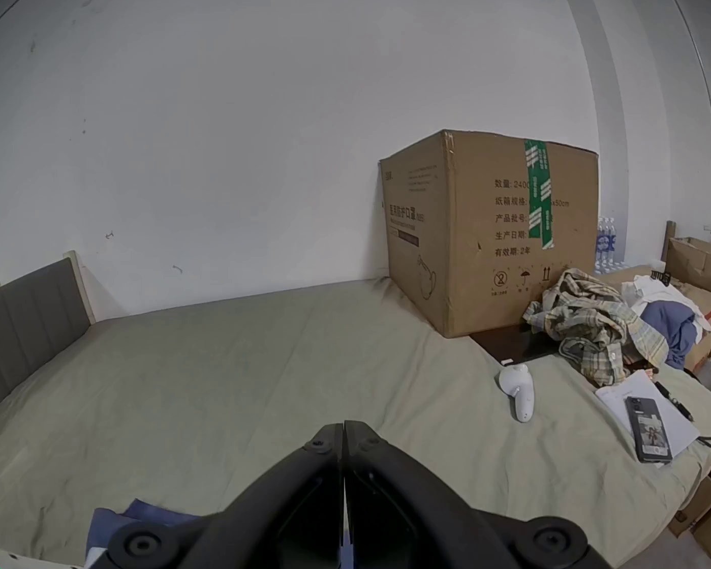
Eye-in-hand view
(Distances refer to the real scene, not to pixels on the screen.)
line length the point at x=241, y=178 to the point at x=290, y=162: 8.1 inches
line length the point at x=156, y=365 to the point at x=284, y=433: 19.2 inches
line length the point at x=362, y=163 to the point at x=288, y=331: 28.9 inches
